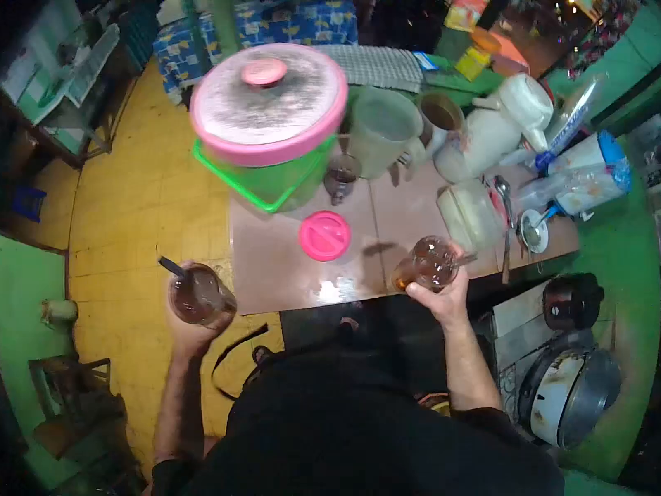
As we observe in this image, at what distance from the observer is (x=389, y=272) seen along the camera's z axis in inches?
26.25

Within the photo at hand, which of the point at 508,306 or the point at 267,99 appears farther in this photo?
the point at 508,306

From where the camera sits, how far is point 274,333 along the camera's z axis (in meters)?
1.35

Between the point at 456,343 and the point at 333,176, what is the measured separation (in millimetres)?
508

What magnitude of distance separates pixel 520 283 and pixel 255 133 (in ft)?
5.51

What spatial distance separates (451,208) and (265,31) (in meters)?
1.48

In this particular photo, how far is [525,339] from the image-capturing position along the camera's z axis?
863 millimetres

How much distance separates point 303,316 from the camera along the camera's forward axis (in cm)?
131.4

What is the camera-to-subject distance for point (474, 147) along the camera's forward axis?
55.9 centimetres

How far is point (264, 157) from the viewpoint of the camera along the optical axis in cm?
33.3

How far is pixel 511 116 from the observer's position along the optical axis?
406 millimetres

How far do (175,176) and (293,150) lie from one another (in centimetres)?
159.4

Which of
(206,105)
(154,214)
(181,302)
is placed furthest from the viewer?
(154,214)

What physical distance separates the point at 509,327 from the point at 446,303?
851mm

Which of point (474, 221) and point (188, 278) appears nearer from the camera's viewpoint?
point (188, 278)

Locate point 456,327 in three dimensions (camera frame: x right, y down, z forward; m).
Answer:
(0.195, 0.125, 0.354)

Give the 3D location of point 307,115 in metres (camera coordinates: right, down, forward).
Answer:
(-0.036, -0.191, 0.335)

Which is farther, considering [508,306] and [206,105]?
[508,306]

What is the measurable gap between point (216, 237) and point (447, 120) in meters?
1.34

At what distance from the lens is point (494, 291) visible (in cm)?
144.3

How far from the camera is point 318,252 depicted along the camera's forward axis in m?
0.63

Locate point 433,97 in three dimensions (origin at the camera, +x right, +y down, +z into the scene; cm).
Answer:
(25.9, -39.2, 54.3)

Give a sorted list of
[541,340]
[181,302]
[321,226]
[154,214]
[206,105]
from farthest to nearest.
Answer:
[154,214]
[541,340]
[321,226]
[206,105]
[181,302]
